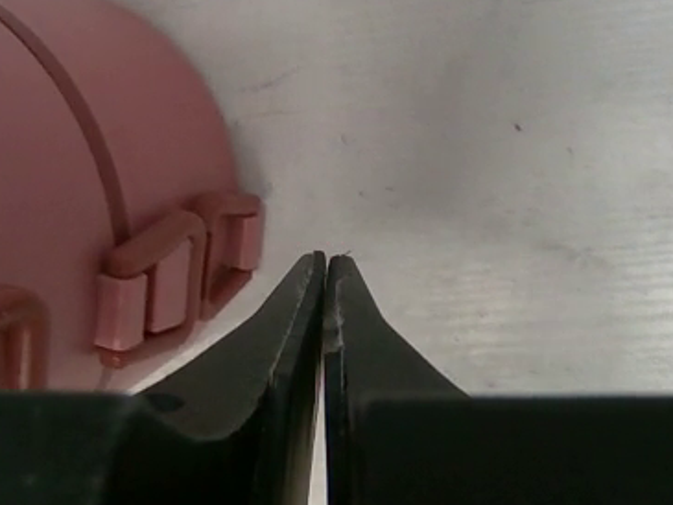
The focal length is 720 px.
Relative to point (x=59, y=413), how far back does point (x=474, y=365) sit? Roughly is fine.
20 cm.
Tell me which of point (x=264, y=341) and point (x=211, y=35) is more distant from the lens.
Point (x=211, y=35).
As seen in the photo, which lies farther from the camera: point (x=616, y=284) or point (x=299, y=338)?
Point (x=616, y=284).
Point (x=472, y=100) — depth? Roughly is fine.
21 cm.
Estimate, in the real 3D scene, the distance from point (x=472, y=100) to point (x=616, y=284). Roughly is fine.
7 cm.
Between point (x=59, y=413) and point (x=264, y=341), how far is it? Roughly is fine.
6 cm.
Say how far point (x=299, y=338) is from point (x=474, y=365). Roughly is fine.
14 cm.
